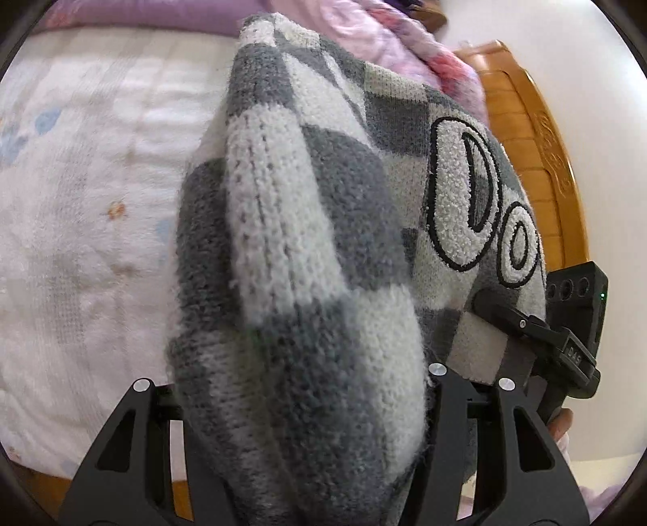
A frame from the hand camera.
Work out how far the spot at <521, 176> is from the spot at <413, 253>. In inches, please. Return JSON. Answer: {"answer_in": 51.9}
Work out how far the spot at <442, 326> is from the spot at <115, 244>. In inches, please. Return JSON. Answer: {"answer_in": 15.1}
Work out how far the spot at <493, 276> is from the spot at <219, 65>. In inches, please. Return JSON. Answer: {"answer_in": 23.1}
how far away is the spot at <115, 244> from the camera in this shot
In inches, please. Return JSON. Answer: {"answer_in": 9.8}
Who's closer to the camera, the spot at <493, 276> or the spot at <521, 176>? Return JSON. Answer: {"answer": "spot at <493, 276>"}
the spot at <219, 65> further than 25 in from cam
Return JSON. Answer: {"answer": false}
